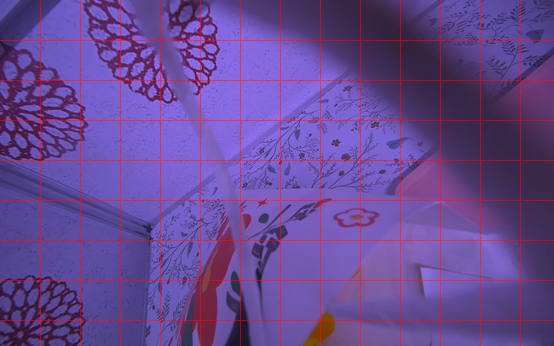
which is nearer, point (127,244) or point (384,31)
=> point (384,31)
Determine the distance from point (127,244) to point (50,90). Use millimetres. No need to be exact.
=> 374
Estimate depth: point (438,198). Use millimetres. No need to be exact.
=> 256
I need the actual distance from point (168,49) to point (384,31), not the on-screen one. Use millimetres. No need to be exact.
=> 463
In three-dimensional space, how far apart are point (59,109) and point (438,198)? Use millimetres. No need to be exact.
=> 629
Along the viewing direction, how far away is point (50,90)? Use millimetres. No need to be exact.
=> 337
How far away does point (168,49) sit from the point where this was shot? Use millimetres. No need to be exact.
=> 357
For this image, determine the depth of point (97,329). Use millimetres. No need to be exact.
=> 378
